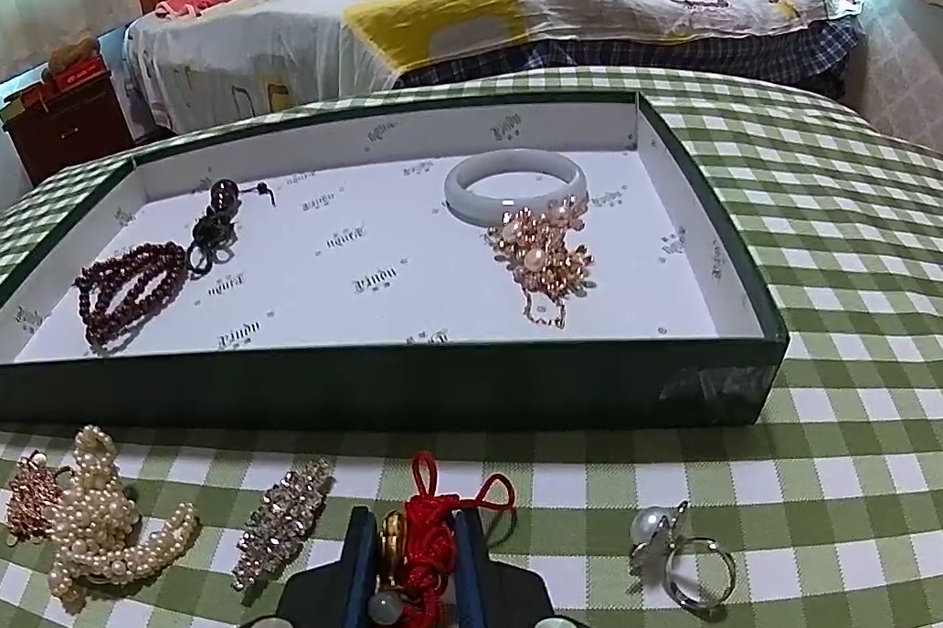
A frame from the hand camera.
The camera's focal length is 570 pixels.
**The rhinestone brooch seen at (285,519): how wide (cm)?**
1.7 cm

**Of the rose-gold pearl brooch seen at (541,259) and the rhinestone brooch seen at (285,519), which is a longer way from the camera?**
The rose-gold pearl brooch

